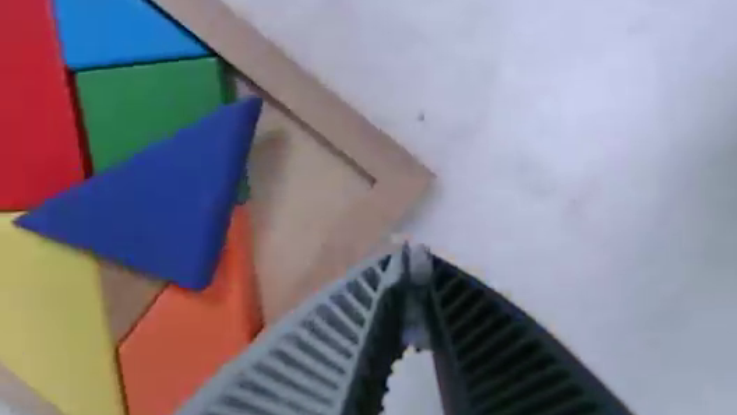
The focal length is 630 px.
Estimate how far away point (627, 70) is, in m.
0.15
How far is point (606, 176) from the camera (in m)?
0.15
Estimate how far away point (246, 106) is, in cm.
13.9
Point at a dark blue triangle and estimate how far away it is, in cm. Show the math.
Location: (154, 215)
Endpoints: (135, 155), (204, 285)
Size in the image = sqrt((204 - 135)^2 + (285 - 155)^2) = 147 px
Real size: about 3.3 cm
Depth = focal length * real size / size in the image = 630 * 3.3 / 147 = 14.1 cm
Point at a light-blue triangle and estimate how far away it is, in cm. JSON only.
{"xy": [109, 27], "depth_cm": 14.5}
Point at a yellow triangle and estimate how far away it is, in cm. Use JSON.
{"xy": [57, 345], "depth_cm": 15.7}
